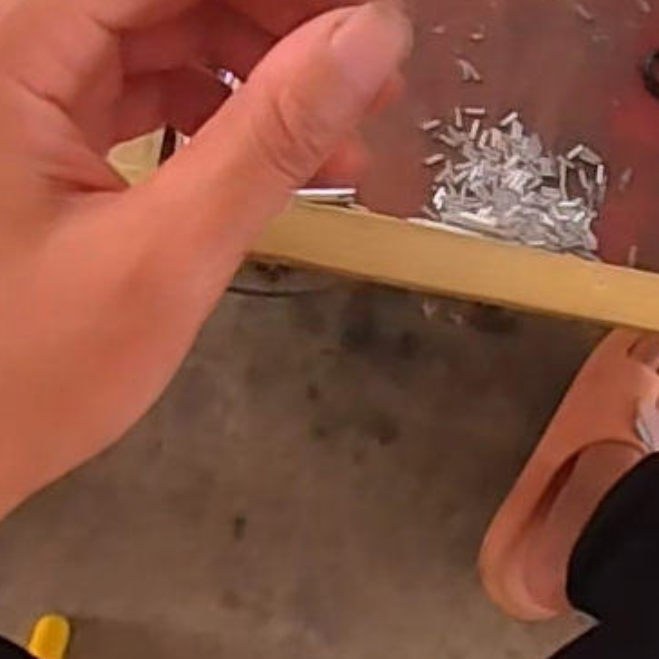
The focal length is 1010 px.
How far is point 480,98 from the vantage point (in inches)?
12.00

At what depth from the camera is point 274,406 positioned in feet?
2.693

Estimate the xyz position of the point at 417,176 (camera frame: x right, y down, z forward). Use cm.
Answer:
(2.7, -4.7, 30.5)

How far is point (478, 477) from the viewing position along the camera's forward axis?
0.830 metres

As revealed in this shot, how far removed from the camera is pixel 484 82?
30.4 cm

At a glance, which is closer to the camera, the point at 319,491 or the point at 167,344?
the point at 167,344

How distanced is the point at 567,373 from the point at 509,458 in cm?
8.4

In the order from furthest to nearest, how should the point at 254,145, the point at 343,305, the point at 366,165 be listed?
the point at 343,305, the point at 366,165, the point at 254,145

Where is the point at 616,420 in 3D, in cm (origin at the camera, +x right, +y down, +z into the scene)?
(21.8, 7.0, 76.6)

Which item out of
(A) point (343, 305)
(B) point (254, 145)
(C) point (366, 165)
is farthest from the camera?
(A) point (343, 305)

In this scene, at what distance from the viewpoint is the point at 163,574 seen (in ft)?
2.752

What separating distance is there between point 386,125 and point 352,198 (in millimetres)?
25

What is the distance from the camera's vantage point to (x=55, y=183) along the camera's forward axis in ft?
0.548

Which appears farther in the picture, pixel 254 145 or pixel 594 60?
pixel 594 60

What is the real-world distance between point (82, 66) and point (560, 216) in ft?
0.592

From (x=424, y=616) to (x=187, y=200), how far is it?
73.4 centimetres

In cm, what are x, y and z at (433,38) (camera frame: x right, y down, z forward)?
(3.2, -8.9, 30.2)

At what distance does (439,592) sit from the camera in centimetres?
84.4

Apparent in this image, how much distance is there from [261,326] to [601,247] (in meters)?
0.518

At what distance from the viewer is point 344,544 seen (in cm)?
84.3

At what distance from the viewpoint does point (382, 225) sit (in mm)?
278

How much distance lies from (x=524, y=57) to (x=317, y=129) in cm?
15.8

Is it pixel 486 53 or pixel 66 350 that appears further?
pixel 486 53
